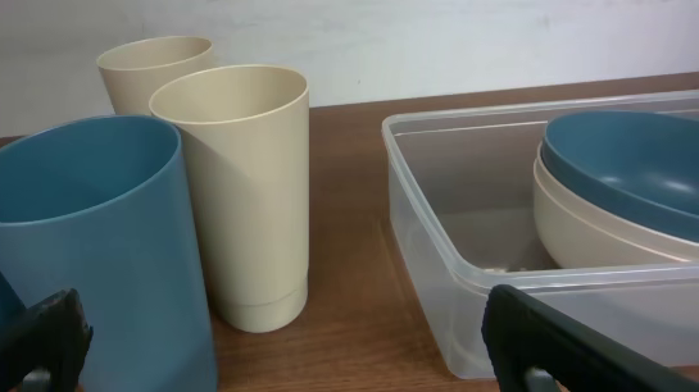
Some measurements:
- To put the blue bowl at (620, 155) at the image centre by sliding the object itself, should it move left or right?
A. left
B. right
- A. left
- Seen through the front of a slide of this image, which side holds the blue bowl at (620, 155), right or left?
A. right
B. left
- A. right
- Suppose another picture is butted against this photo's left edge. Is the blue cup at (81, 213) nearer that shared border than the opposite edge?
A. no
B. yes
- B. yes
